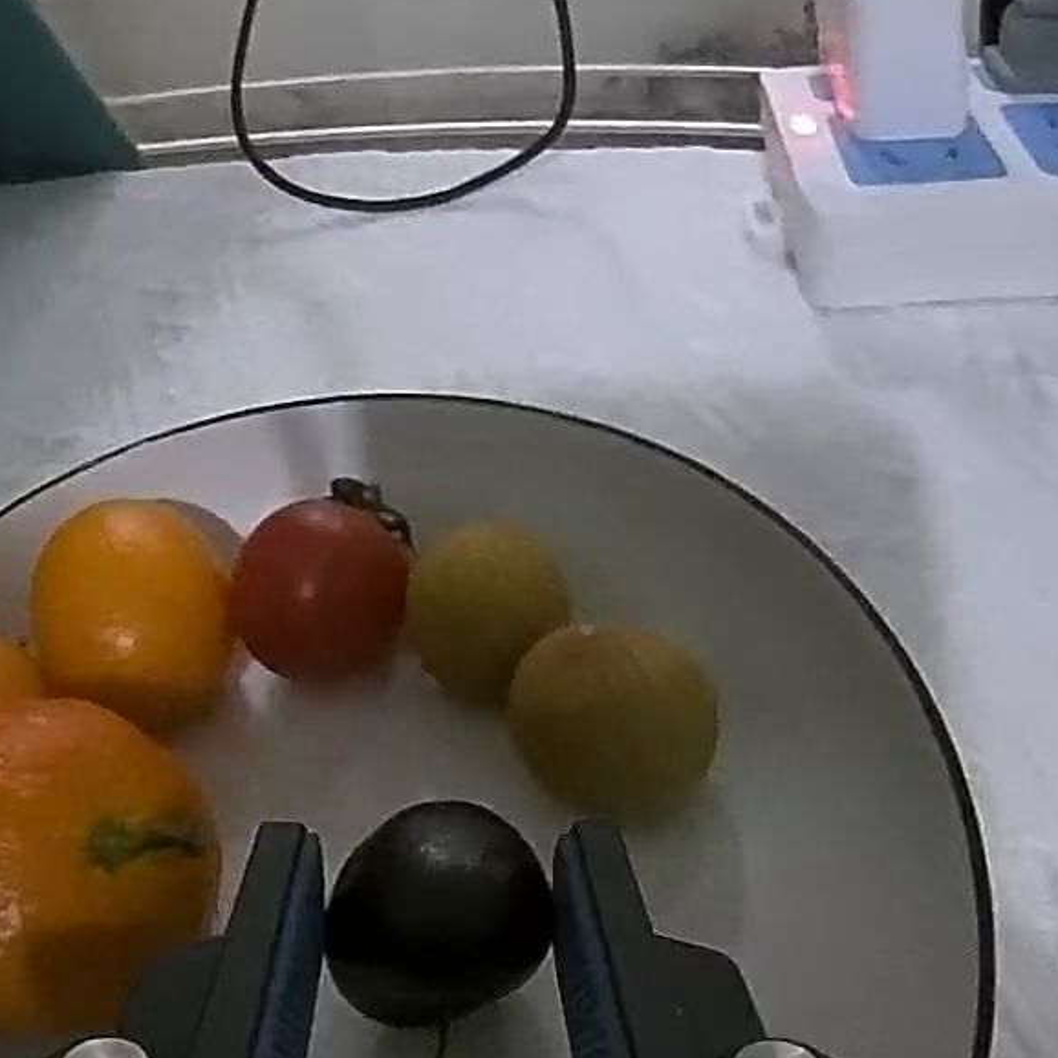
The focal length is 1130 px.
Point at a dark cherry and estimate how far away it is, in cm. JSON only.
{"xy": [443, 910], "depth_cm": 11.2}
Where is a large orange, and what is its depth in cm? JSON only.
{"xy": [41, 864], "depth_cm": 11.9}
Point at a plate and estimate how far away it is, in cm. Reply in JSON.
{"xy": [874, 828], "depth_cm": 12.2}
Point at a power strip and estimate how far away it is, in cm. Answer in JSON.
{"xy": [965, 205], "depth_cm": 20.0}
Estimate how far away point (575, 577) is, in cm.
16.4
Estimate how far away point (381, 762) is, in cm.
16.3
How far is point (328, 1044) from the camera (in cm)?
13.6
